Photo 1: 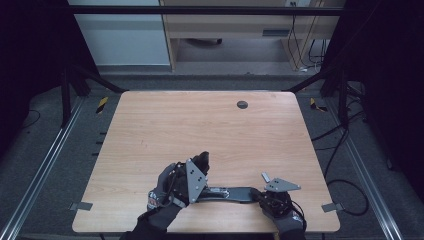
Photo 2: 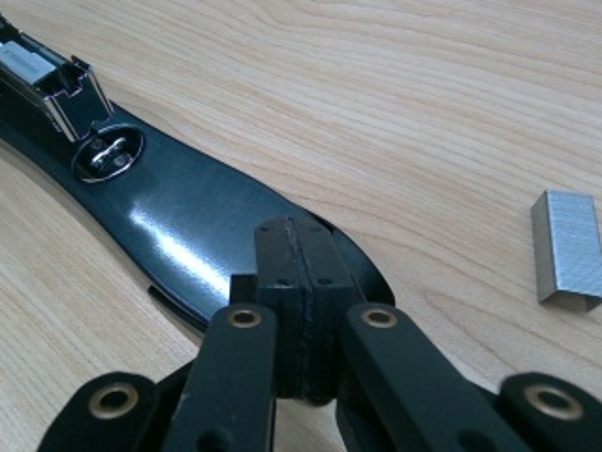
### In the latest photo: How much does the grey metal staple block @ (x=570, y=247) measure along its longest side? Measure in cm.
3.5 cm

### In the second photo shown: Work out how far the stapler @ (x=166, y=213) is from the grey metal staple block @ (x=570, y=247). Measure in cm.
12.0 cm

